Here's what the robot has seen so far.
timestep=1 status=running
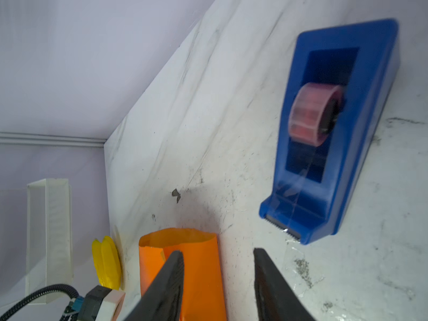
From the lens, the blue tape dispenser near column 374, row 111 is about 12 centimetres away.
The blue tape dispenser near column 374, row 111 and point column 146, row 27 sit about 38 centimetres from each other.
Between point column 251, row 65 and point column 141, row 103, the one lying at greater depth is point column 141, row 103.
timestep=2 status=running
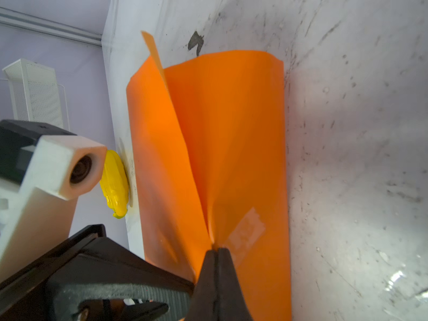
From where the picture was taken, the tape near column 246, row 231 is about 11 centimetres away.
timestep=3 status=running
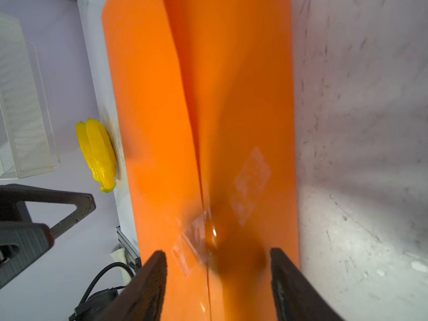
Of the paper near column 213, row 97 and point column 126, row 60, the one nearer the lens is the paper near column 213, row 97.
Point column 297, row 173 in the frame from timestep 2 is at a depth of 14 centimetres.
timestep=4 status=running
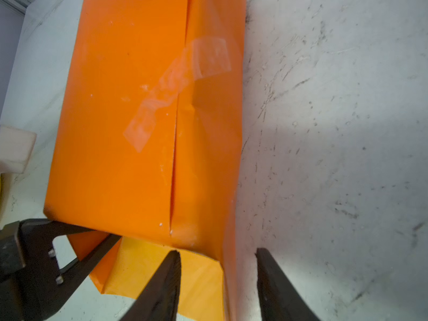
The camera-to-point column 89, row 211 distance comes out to 12 centimetres.
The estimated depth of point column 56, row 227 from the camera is 14 centimetres.
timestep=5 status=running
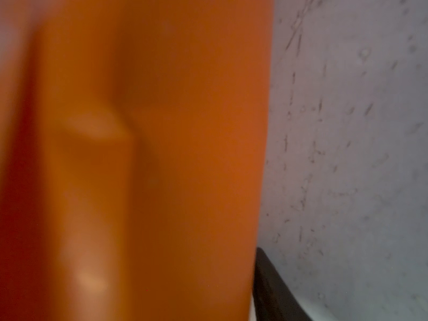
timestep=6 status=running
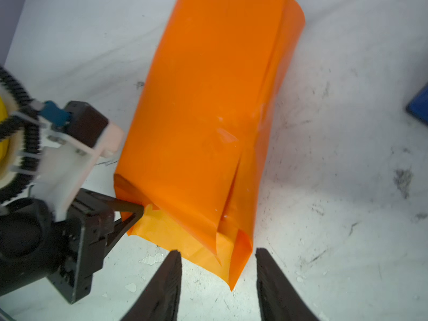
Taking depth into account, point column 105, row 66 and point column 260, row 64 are 30 centimetres apart.
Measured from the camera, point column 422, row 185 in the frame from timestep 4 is 11 centimetres away.
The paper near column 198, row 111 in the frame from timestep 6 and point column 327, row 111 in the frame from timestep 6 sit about 15 centimetres from each other.
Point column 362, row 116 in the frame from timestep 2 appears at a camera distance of 10 centimetres.
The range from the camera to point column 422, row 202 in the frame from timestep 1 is 13 centimetres.
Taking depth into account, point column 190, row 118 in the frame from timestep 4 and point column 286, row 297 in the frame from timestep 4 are 8 centimetres apart.
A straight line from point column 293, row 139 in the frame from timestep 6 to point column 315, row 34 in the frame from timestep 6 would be 13 centimetres long.
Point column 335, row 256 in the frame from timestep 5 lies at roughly 8 centimetres from the camera.
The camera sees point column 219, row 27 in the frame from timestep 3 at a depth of 8 centimetres.
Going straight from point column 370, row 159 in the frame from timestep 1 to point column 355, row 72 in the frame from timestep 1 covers 8 centimetres.
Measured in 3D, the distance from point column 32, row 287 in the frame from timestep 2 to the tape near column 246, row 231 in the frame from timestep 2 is 12 centimetres.
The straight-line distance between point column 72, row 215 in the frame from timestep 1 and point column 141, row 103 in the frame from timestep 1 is 52 centimetres.
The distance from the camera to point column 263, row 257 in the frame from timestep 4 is 9 centimetres.
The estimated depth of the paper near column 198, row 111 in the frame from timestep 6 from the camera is 16 centimetres.
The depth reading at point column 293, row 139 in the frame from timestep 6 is 21 centimetres.
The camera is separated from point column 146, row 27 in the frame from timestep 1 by 34 centimetres.
